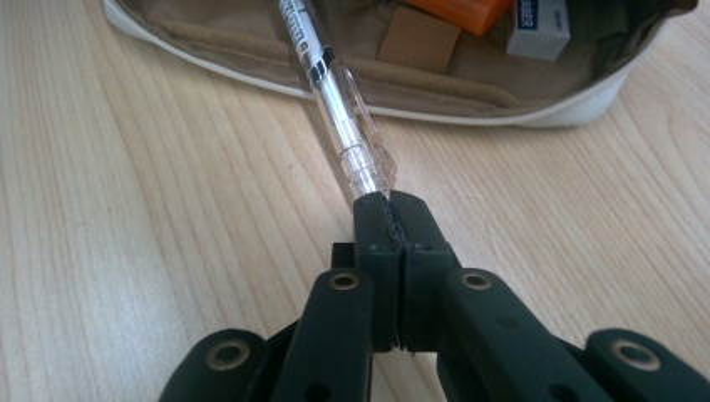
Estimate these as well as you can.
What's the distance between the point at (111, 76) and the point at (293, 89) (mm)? 76
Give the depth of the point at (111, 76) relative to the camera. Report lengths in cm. 14.5
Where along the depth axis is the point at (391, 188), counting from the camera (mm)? 101
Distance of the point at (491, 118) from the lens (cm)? 12.6
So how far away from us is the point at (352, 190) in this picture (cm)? 10.8
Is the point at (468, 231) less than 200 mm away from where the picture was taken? Yes
